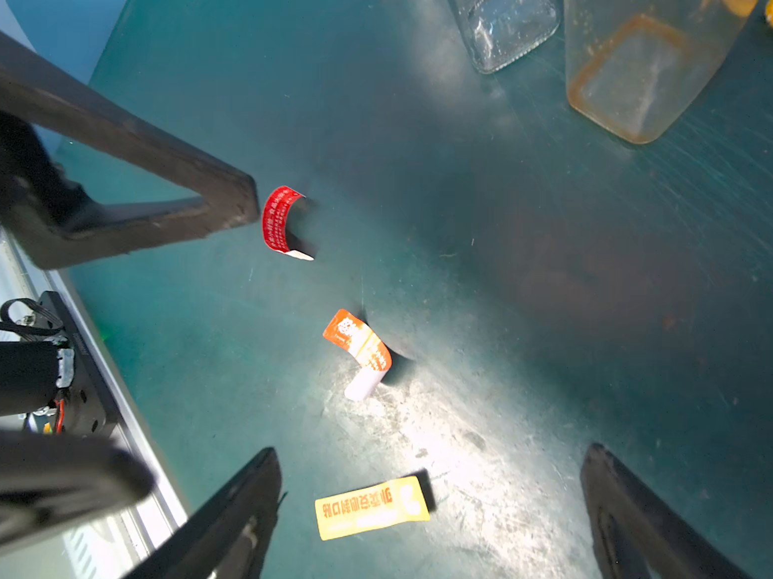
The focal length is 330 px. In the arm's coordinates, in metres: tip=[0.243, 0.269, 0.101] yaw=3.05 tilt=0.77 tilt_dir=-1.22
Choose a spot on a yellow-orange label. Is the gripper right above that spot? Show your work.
Yellow-orange label: pixel (388, 504)
Spot straight below the gripper: (492, 417)
Error right in the image ≈ -0.061 m
Error up in the image ≈ -0.049 m
Image right, in the arm's axes = (cos(yaw), sin(yaw)) = (cos(3.05), sin(3.05)) = (-0.996, 0.091)
Image up, in the arm's axes = (-sin(yaw), cos(yaw)) = (-0.091, -0.996)
Move = error right · image right + error up · image up = -0.061 · (-0.996, 0.091) + (-0.049) · (-0.091, -0.996) = (0.065, 0.043) m
Target = tip + move = (0.243, 0.269) + (0.065, 0.043) = (0.308, 0.312) m
Distance to move = √(0.065² + 0.043²) = 0.078 m
Lined up (within 0.02 m)? 0.078 ≥ 0.02, so no
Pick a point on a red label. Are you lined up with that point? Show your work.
Red label: pixel (285, 195)
Spot straight below the gripper: (492, 417)
Error right in the image ≈ -0.147 m
Error up in the image ≈ 0.138 m
Image right, in the arm's axes = (cos(yaw), sin(yaw)) = (cos(3.05), sin(3.05)) = (-0.996, 0.091)
Image up, in the arm's axes = (-sin(yaw), cos(yaw)) = (-0.091, -0.996)
Move = error right · image right + error up · image up = -0.147 · (-0.996, 0.091) + 0.138 · (-0.091, -0.996) = (0.134, -0.151) m
Target = tip + move = (0.243, 0.269) + (0.134, -0.151) = (0.377, 0.118) m
Distance to move = √(0.134² + (-0.151)²) = 0.202 m
Lined up (within 0.02 m)? 0.202 ≥ 0.02, so no
